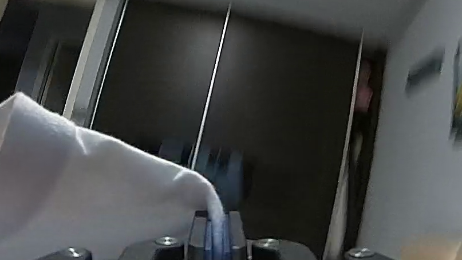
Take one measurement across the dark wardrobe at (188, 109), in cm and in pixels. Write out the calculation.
Actual size ~ 158.7 cm
Edges: (101, 87), (344, 150)
Apparent size = sqrt((344 - 101)**2 + (150 - 87)**2) = 251 px
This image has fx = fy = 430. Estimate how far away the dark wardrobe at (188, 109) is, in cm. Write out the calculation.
Depth = focal length * actual size / apparent size = 430 * 158.7 / 251 = 271.9 cm
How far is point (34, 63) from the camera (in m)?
3.703
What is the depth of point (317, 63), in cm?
271.8
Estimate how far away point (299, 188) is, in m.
2.543
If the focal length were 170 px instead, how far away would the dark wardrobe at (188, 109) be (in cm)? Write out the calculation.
Depth = focal length * actual size / apparent size = 170 * 158.7 / 251 = 107.5 cm
